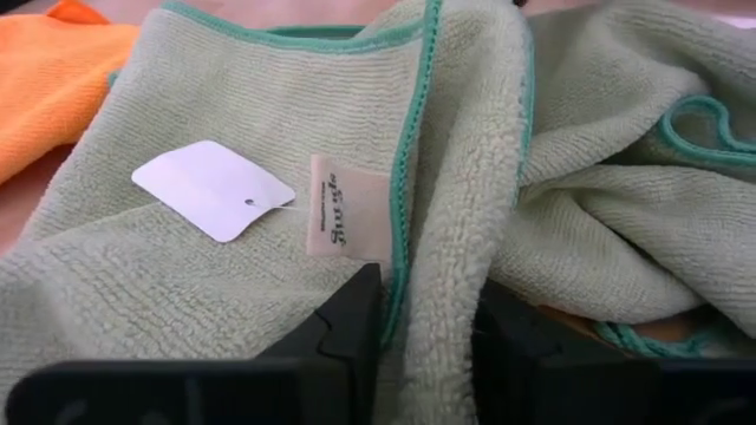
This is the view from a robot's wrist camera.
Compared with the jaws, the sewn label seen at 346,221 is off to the left.
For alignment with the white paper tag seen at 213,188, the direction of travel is left.
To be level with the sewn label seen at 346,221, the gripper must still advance 18 millimeters.
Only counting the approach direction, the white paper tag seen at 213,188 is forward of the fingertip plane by 33 millimeters.
